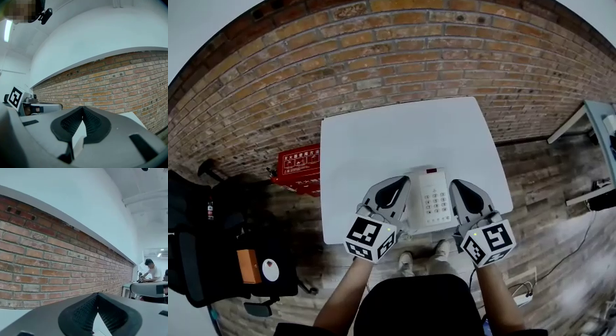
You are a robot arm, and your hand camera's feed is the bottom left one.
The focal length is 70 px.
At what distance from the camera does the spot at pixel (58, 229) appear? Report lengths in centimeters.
54.5
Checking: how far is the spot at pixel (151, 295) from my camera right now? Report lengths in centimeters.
8.1
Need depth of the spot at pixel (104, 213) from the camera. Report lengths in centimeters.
74.3
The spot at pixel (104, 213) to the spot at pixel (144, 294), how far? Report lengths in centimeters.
85.9
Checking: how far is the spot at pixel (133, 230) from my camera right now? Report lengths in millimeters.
1937
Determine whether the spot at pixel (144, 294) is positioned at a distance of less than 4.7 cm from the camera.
no
